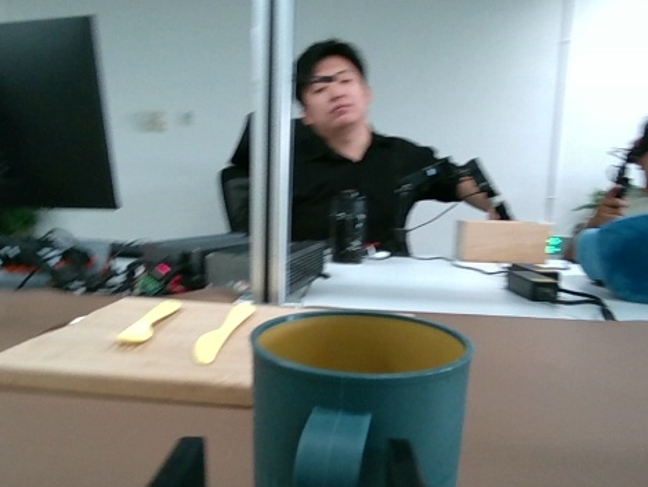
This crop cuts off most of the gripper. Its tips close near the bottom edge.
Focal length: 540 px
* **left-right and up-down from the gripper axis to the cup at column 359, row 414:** 2.0 centimetres to the right, 2.2 centimetres up
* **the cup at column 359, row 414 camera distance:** 16.2 centimetres
